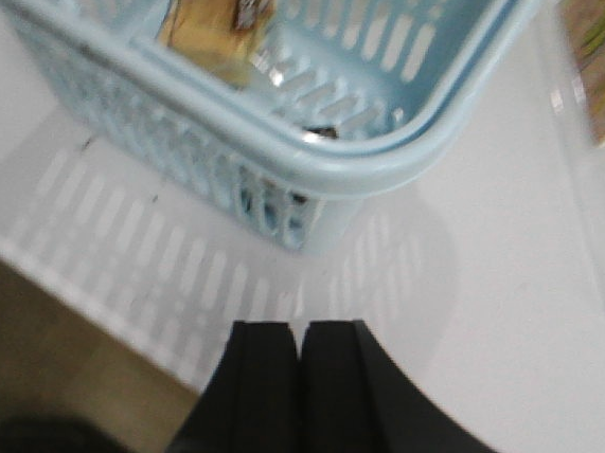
### Work out how far point <348, 77> is from the camera's viewpoint.
around 18 inches

### Work out how far point <61, 97> is from the camera's viewpoint.
around 15 inches

### Work out how far point <155, 261> is from the camera's viewpoint.
around 15 inches

### Work out how far point <281, 451> is from the camera's viewpoint.
around 3 inches

### Work out how far point <104, 174> is from the camera's viewpoint.
around 16 inches

### Work out how far point <59, 22> is from the camera's viewpoint.
around 9 inches

### 10 inches: is point <429, 36> farther than that from the camera? Yes or no?
yes

### what is distance between point <429, 36> and point <61, 97>
around 11 inches

